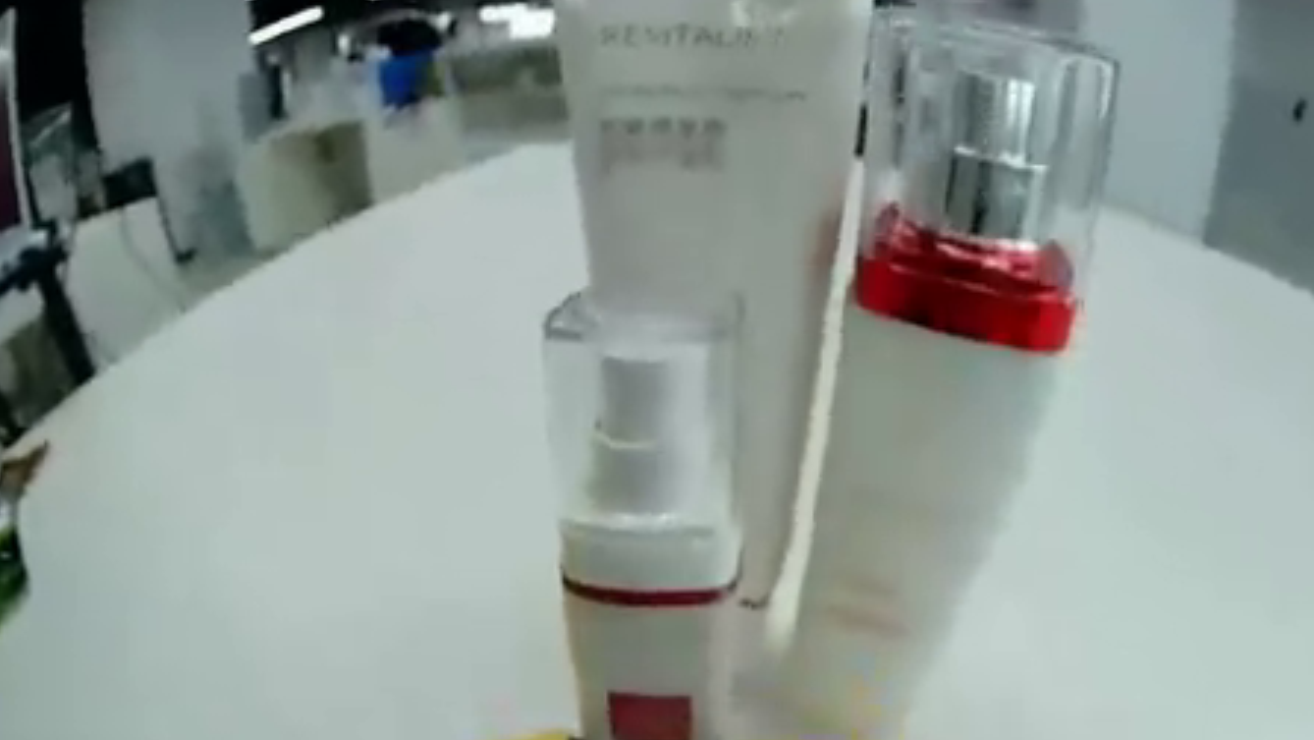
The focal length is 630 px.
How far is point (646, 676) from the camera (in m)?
0.087
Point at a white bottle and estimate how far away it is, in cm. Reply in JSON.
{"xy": [994, 116], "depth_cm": 7.2}
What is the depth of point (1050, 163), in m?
0.072
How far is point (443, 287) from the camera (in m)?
0.424
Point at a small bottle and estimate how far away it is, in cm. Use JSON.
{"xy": [640, 384], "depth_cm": 7.1}
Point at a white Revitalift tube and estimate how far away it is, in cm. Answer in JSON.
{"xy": [717, 7], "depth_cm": 7.8}
